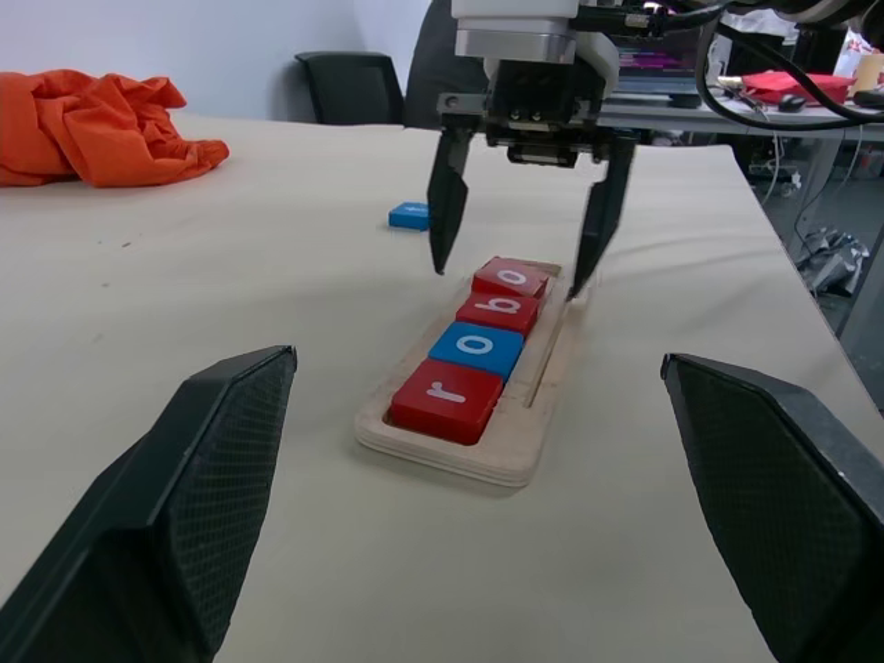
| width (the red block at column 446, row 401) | 1.2 inches |
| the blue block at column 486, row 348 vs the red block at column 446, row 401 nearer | The red block |
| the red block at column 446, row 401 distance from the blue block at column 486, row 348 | 1.4 inches |
